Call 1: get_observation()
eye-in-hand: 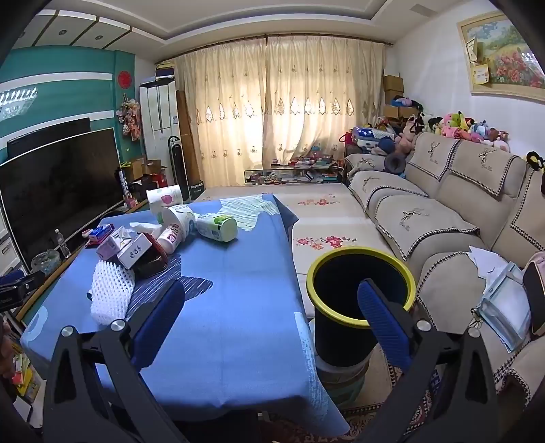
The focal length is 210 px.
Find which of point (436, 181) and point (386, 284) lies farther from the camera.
point (436, 181)
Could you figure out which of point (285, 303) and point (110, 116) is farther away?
point (110, 116)
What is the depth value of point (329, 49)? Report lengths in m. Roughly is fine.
2.1
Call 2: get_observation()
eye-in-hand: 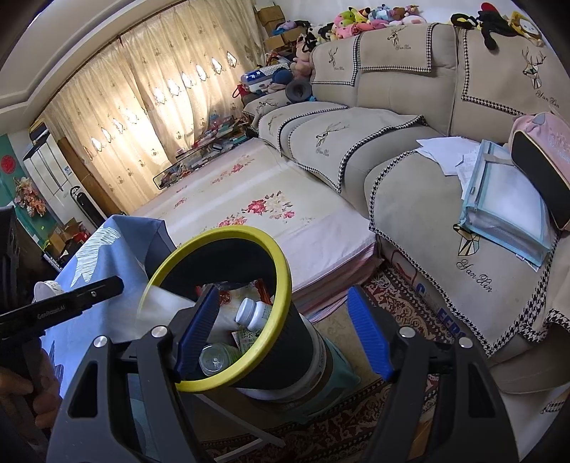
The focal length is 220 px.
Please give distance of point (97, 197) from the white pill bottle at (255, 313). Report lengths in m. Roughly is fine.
2.9
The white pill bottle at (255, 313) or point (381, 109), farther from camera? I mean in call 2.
point (381, 109)
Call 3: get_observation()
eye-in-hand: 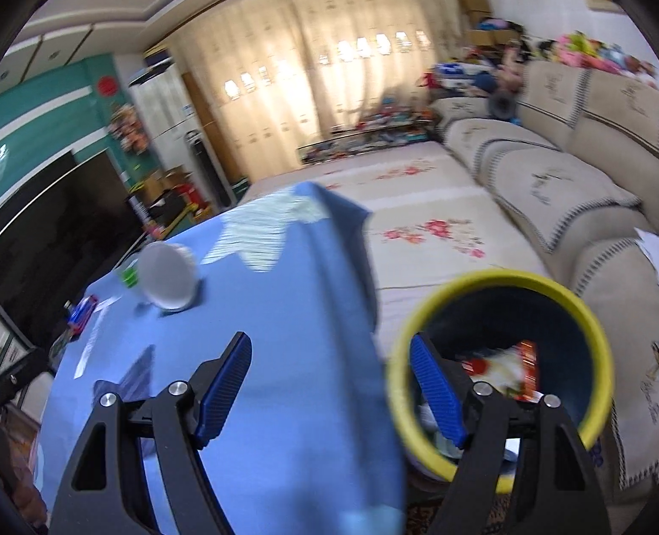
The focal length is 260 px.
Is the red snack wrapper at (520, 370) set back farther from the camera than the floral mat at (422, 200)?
No.
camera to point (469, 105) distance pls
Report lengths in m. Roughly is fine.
1.4
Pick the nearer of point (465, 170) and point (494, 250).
point (494, 250)
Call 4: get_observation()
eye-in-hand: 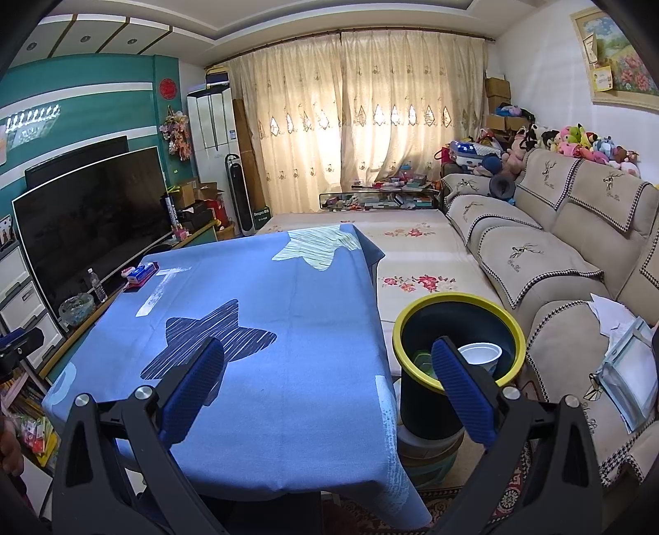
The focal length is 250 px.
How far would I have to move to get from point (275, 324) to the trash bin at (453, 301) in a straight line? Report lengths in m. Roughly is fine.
0.3
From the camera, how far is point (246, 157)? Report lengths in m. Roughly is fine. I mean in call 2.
1.9
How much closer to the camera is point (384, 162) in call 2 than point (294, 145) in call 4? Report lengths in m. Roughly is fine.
2.1
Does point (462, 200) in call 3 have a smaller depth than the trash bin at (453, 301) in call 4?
No.
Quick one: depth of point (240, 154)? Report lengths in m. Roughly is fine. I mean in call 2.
2.0
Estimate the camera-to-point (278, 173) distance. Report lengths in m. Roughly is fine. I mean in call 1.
2.7
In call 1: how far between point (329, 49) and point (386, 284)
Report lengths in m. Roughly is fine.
3.1
